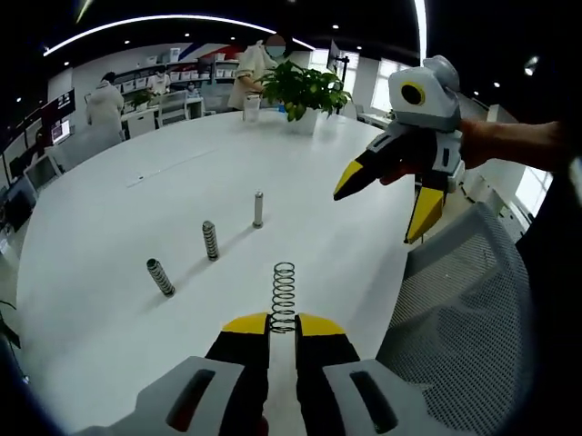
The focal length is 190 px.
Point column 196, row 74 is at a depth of 347.1cm.
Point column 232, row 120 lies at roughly 90.2cm from the camera.
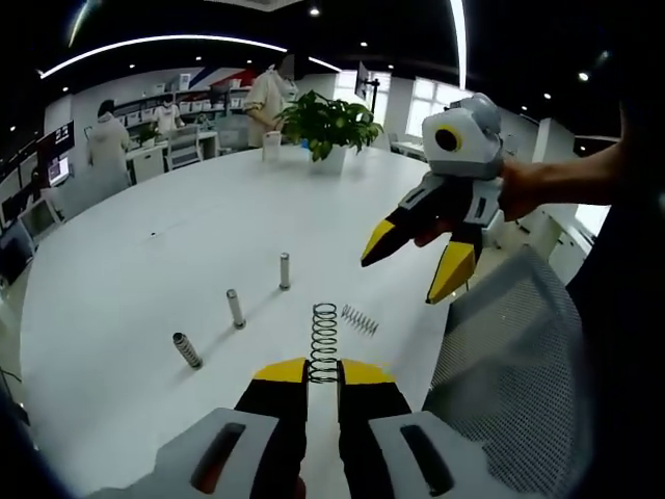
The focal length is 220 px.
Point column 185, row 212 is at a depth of 47.5cm.
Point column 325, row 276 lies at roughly 34.8cm from the camera.
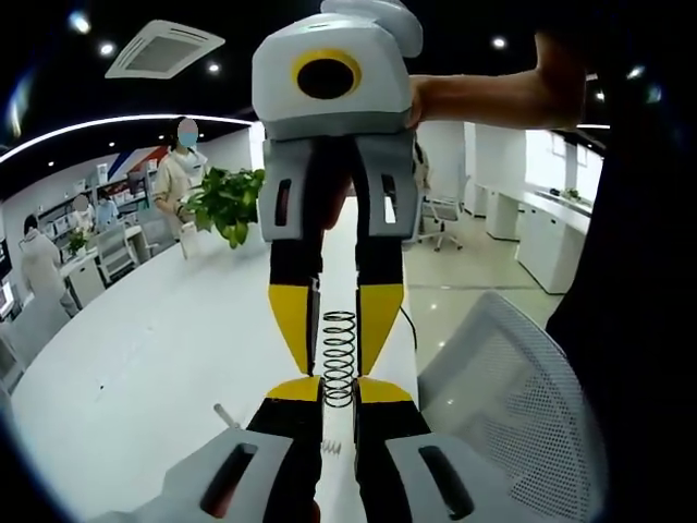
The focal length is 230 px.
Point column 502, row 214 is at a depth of 286.9cm.
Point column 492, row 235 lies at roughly 309.2cm from the camera.
